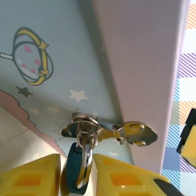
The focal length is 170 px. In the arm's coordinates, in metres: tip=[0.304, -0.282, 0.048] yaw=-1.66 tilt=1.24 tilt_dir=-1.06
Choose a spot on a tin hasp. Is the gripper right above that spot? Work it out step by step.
Tin hasp: pixel (83, 124)
Spot straight below the gripper: (30, 157)
Offset right in the image ≈ -0.023 m (measured in the arm's xy plane; from this camera angle, the point appears right of the landing spot)
Offset up in the image ≈ 0.022 m
Image right, in the arm's axes = (cos(yaw), sin(yaw)) = (cos(-1.66), sin(-1.66)) = (-0.089, -0.996)
Image up, in the arm's axes = (-sin(yaw), cos(yaw)) = (0.996, -0.089)
Move = offset right × image right + offset up × image up = -0.023 × (-0.089, -0.996) + 0.022 × (0.996, -0.089) = (0.024, 0.021) m
New position = tip + move = (0.304, -0.282) + (0.024, 0.021) = (0.328, -0.261) m
Distance to move = √(0.024² + 0.021²) = 0.032 m
Lined up (within 0.02 m)? 0.032 ≥ 0.02, so no
